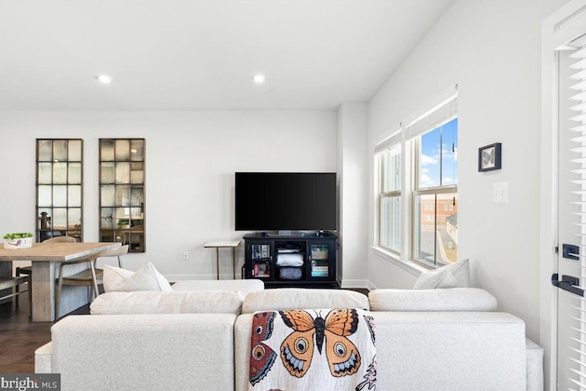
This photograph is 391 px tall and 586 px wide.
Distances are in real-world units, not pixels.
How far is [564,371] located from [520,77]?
1394 millimetres

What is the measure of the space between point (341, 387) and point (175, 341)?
29.6 inches

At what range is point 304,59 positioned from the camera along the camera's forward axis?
3154mm

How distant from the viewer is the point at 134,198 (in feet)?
16.2

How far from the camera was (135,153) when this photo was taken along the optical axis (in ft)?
16.2

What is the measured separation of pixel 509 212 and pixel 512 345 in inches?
27.0

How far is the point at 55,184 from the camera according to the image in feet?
16.2

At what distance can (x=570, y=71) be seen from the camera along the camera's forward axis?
1.35m

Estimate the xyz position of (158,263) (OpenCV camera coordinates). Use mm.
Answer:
(-2098, 1068, 4931)

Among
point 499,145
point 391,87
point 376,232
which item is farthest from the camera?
point 376,232

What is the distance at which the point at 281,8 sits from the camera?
2327mm

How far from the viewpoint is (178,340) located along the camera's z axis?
4.60ft

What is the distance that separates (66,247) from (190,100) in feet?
8.02

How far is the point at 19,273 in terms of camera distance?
12.4 ft

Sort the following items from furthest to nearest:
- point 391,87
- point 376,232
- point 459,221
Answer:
point 376,232 → point 391,87 → point 459,221

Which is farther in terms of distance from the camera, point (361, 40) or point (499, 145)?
point (361, 40)

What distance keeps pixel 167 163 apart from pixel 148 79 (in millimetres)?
1564

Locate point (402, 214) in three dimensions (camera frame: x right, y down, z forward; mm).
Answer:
(1139, 199, 3279)

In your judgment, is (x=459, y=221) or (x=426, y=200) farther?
(x=426, y=200)

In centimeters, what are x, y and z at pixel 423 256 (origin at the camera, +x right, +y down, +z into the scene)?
(126, 59, 302)

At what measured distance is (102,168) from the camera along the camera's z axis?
4936 millimetres

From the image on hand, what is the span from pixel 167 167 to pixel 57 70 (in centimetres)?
188

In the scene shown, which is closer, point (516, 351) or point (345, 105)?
point (516, 351)
